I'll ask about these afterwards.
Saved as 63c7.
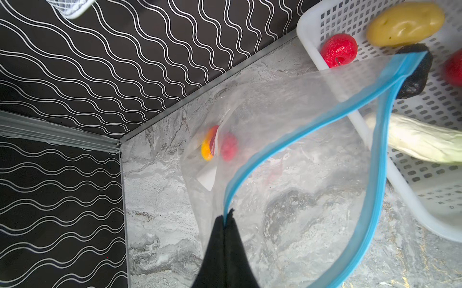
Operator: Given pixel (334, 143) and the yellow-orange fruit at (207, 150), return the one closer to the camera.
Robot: pixel (334, 143)
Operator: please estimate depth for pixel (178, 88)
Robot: 0.482 metres
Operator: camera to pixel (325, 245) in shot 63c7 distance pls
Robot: 0.281 metres
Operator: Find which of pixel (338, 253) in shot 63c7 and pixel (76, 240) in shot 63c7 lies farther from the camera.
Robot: pixel (76, 240) in shot 63c7
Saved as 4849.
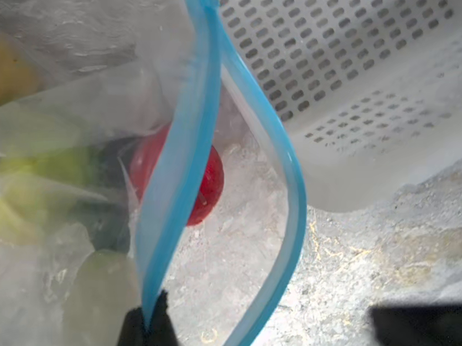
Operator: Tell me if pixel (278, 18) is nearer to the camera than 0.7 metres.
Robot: yes
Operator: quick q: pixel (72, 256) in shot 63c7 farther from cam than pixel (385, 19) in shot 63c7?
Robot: yes
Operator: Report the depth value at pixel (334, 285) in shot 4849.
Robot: 0.346 metres
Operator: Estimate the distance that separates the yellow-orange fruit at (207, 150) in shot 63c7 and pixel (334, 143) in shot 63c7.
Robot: 0.275 metres
